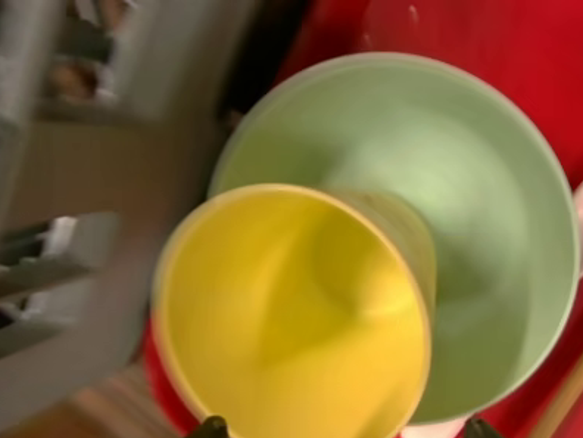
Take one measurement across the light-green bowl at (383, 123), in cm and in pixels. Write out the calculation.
Actual size ~ 11.2 cm
Opposite edges: (298, 74), (546, 356)
Size in pixels = sqrt((546 - 298)**2 + (356 - 74)**2) = 376 px
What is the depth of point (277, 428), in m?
0.14
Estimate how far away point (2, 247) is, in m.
0.14
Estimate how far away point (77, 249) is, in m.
0.17
